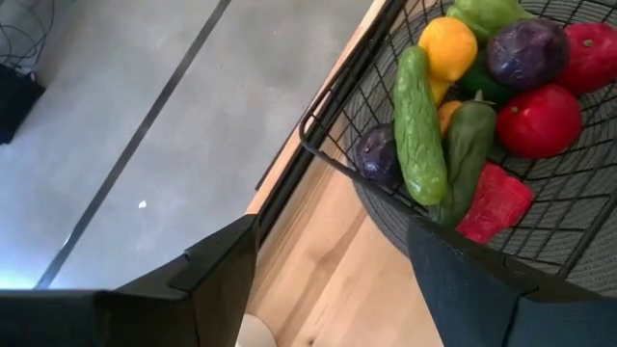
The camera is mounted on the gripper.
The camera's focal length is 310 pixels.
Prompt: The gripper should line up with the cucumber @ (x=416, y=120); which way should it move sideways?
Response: Right

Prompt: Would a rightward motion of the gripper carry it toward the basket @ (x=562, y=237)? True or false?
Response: True

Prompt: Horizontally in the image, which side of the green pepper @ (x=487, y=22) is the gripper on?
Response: Left

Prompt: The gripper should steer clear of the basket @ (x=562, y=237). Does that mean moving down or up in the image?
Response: Up

